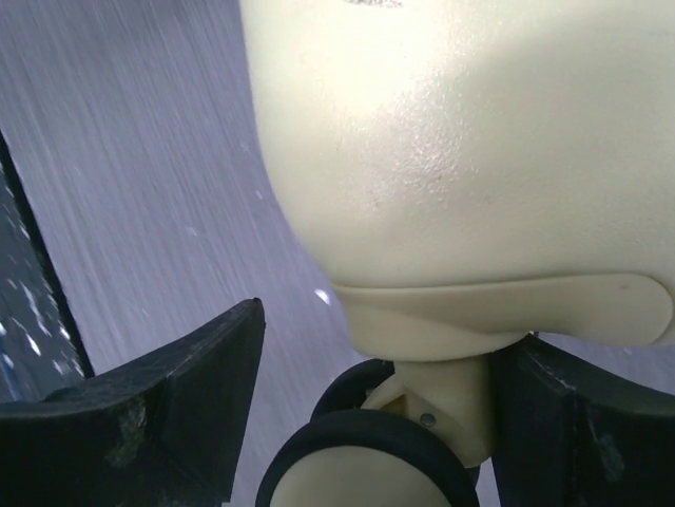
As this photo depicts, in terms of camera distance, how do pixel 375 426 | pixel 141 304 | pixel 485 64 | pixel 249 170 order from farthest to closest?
pixel 141 304, pixel 249 170, pixel 375 426, pixel 485 64

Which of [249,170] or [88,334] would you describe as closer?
[249,170]

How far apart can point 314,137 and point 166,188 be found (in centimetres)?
27.5

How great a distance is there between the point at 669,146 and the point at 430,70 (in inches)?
1.58

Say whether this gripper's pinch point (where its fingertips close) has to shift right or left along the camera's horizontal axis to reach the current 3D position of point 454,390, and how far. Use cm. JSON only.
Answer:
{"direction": "right", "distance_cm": 1.9}

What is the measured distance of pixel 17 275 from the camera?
1.207ft

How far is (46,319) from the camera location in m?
0.366

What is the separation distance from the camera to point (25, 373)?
14.68 inches

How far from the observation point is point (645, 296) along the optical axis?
7.8 centimetres

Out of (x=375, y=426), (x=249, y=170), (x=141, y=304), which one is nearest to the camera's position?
(x=375, y=426)

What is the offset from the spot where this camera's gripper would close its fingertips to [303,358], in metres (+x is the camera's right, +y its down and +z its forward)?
(-0.033, 0.055, 0.178)

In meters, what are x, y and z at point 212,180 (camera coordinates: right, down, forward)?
(-0.087, -0.052, 0.329)

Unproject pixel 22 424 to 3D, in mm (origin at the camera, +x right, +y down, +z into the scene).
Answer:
(-33, 18, 50)

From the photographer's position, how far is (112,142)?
1.125 feet

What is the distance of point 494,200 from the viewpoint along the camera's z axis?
0.258ft

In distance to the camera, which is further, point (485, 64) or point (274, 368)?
point (274, 368)

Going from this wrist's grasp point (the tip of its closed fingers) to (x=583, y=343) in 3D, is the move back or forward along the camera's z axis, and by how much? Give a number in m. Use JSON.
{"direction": "forward", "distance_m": 0.134}

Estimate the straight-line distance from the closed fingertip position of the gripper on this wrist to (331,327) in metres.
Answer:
0.175

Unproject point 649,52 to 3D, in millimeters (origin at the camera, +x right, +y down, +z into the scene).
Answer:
(48, -31, 66)

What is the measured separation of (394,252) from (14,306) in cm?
38.6

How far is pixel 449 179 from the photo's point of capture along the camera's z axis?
80 millimetres

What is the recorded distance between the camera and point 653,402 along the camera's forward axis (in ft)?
0.223

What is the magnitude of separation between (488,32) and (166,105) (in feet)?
1.001

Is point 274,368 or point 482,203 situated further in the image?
point 274,368

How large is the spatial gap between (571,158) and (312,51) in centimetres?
5.0

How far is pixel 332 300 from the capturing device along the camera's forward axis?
318 mm
